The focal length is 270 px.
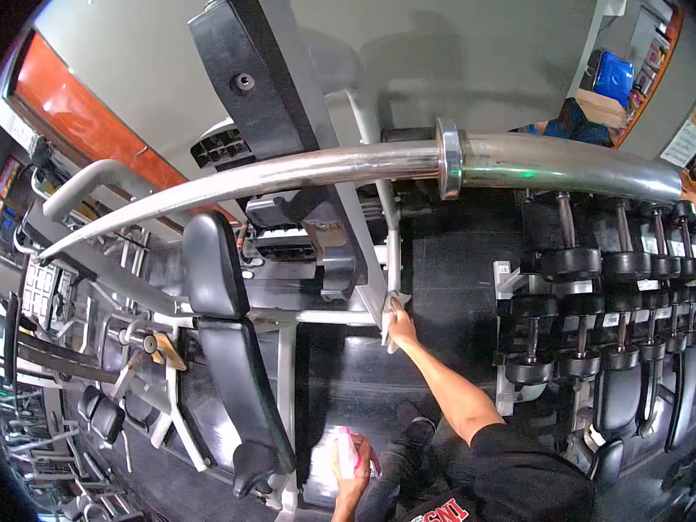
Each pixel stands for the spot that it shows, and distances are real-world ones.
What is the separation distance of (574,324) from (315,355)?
3.969ft

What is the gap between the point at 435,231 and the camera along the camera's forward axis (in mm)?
1417

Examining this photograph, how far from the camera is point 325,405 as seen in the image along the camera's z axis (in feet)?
4.14

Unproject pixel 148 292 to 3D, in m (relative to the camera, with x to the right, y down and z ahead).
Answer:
(-1.665, 0.250, 1.759)

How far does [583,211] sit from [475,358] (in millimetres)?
900

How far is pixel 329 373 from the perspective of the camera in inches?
51.98

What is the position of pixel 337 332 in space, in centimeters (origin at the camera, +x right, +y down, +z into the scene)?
(-5.6, 37.6, 137.4)

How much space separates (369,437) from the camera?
1.19 m

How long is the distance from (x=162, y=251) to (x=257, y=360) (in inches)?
69.16

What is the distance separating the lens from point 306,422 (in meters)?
1.24

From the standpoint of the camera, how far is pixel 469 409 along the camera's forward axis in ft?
1.21

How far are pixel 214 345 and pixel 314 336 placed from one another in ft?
1.94

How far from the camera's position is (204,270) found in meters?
0.83

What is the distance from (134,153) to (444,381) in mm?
1474

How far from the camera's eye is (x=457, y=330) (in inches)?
47.36

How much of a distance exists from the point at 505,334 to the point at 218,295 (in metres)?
0.96

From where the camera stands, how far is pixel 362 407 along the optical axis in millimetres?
1211

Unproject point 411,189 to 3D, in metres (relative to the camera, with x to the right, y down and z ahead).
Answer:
(0.301, -0.346, 1.229)
